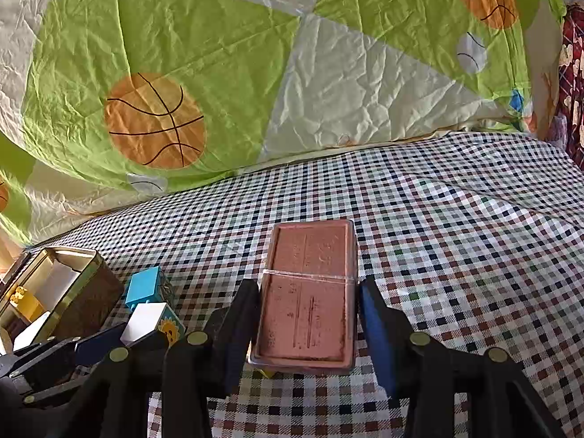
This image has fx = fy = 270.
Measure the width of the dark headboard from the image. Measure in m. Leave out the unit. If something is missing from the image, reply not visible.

not visible

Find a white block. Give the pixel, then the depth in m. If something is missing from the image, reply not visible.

x=146, y=320, 0.163 m

